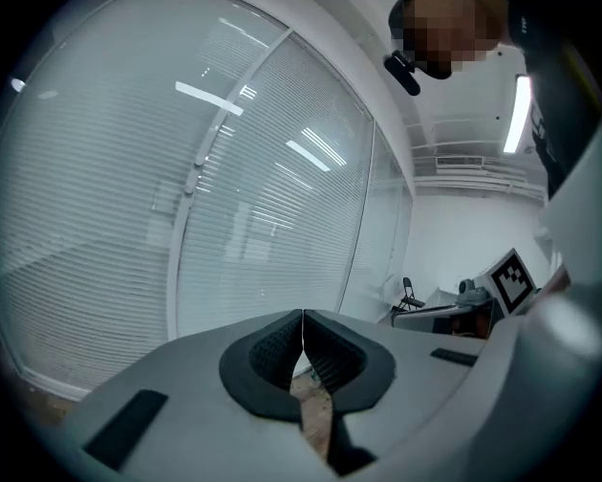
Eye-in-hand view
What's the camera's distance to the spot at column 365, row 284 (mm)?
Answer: 1381 millimeters or so.
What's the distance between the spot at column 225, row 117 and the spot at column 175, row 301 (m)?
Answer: That's roughly 0.711 meters.
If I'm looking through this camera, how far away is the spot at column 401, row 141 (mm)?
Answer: Roughly 1831 millimeters from the viewpoint.
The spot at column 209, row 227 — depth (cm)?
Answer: The spot at column 209, row 227 sits about 46.9 centimeters away.
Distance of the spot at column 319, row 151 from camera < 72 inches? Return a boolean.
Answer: true
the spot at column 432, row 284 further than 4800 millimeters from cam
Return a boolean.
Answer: false
